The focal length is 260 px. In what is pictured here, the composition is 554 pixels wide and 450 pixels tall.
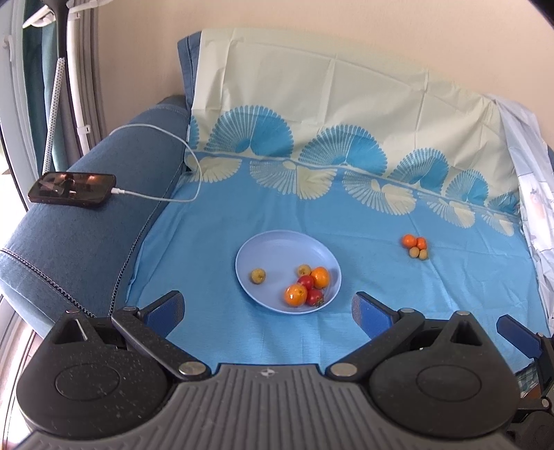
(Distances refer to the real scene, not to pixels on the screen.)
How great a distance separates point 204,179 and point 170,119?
197 mm

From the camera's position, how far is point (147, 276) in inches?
16.49

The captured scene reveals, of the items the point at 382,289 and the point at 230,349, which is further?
the point at 382,289

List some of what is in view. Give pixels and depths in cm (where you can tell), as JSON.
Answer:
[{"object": "blue sofa armrest", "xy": [87, 225], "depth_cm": 30.0}, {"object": "white charging cable", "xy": [166, 199]}, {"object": "patterned sheet", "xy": [329, 114], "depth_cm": 67.6}, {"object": "phone", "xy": [73, 190], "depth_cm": 30.8}, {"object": "pale blue plate", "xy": [277, 249], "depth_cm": 50.7}]

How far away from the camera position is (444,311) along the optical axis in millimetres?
429

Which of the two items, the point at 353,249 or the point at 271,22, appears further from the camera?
the point at 271,22

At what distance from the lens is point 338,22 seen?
1.939 feet

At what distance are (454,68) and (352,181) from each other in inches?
24.63

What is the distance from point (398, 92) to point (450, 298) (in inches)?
23.53

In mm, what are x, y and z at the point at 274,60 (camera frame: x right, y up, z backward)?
(11, 474, -598)

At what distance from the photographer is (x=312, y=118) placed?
0.685m

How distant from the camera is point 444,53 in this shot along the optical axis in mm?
584

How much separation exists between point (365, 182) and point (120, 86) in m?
0.968

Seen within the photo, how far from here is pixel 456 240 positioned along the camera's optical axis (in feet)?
2.020

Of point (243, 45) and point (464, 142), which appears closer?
point (243, 45)

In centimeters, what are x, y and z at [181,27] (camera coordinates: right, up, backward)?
(-29.9, 69.3, -62.9)

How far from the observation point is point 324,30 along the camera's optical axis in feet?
2.024

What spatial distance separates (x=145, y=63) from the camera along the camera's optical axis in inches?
28.19
